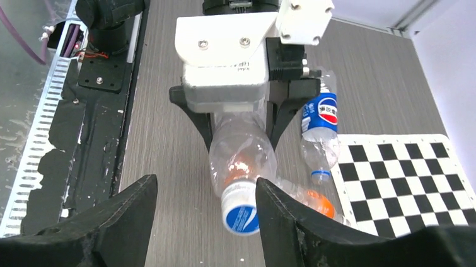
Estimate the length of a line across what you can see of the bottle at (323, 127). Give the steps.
True span ≈ 5.9 cm
Opposite edges: (302, 127), (336, 127)
Apparent span = 336 − 302 = 34 px
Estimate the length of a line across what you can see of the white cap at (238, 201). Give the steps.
True span ≈ 3.6 cm
Opposite edges: (237, 181), (241, 235)
Apparent span = √((241 − 237)² + (235 − 181)²) = 54 px
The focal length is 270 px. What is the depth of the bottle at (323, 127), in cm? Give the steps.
Depth = focal length × true span ÷ apparent span = 270 × 5.9 ÷ 34 = 46.9 cm
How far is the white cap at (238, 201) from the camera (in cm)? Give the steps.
Depth = focal length × true span ÷ apparent span = 270 × 3.6 ÷ 54 = 18.0 cm
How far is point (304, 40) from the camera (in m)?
0.127
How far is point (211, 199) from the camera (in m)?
0.430
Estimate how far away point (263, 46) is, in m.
0.131
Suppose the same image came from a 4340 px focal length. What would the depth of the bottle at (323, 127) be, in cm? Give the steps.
Depth = focal length × true span ÷ apparent span = 4340 × 5.9 ÷ 34 = 753.1 cm
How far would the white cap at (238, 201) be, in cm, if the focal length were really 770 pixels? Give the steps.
Depth = focal length × true span ÷ apparent span = 770 × 3.6 ÷ 54 = 51.3 cm
